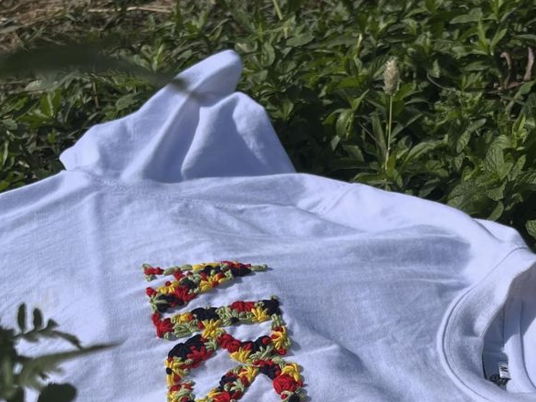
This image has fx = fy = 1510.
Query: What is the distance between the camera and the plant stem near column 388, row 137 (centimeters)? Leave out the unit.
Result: 138.3
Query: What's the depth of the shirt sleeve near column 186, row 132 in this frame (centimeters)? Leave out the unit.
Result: 129.8
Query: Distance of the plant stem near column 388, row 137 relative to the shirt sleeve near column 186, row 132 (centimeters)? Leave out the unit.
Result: 19.7
